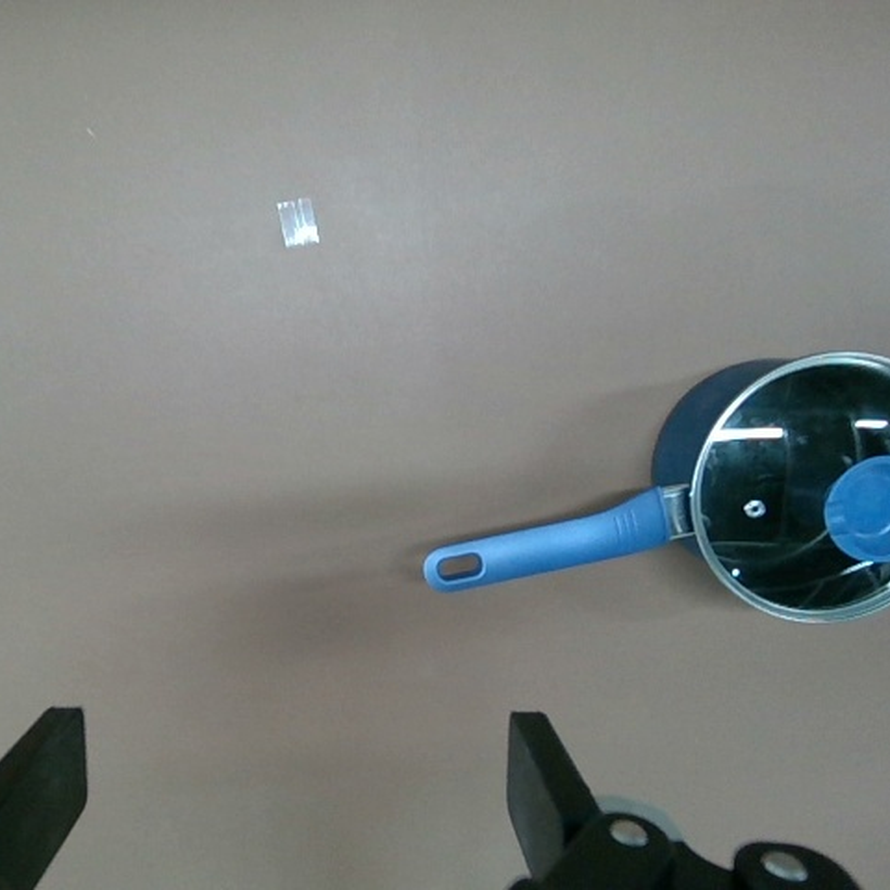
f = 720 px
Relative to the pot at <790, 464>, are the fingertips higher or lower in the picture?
lower
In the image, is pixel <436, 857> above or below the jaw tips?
below
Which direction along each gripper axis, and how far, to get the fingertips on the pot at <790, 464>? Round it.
29 cm to the right; 3 cm up; 28 cm forward
